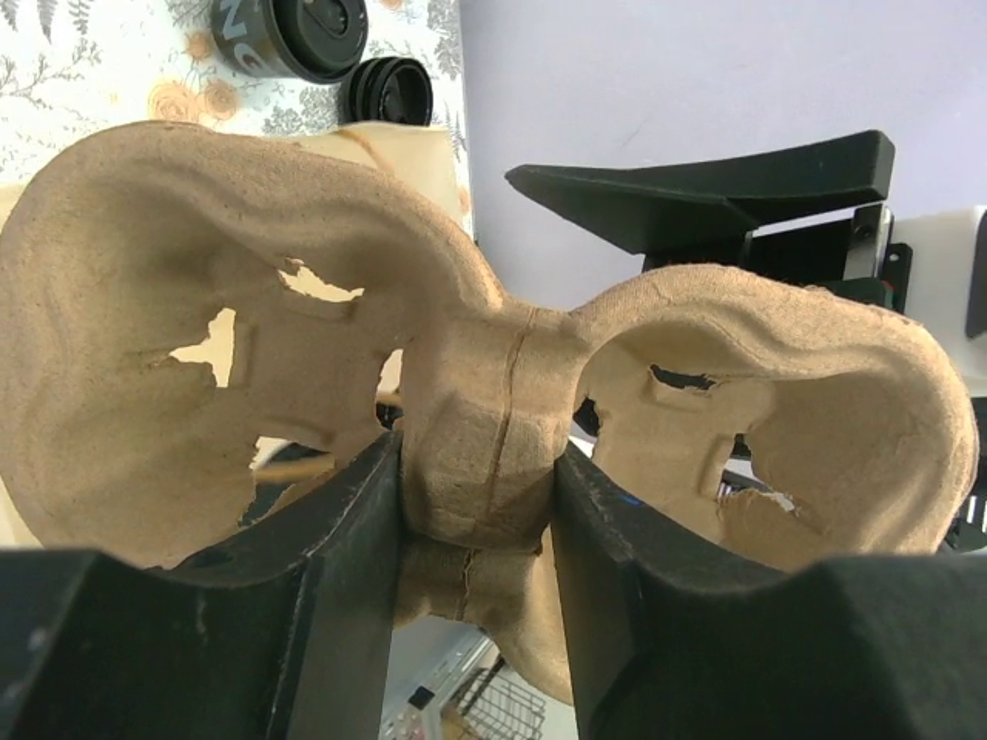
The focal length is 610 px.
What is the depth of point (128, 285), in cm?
13.1
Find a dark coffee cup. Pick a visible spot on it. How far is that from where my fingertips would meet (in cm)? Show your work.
Where the fingertips would meet: at (475, 448), depth ≈ 14.9 cm
Dark coffee cup: at (310, 39), depth ≈ 40.9 cm
Forward = object depth - fingertip depth = 40.9 - 14.9 = 26.0 cm
Right of the fingertips ≈ -11.5 cm
Down from the fingertips ≈ -24.8 cm
Total distance = sqrt(forward^2 + right^2 + down^2) = sqrt(26.0^2 + (-11.5)^2 + (-24.8)^2) = 37.7 cm
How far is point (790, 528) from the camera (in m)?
0.158
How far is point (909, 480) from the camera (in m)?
0.138
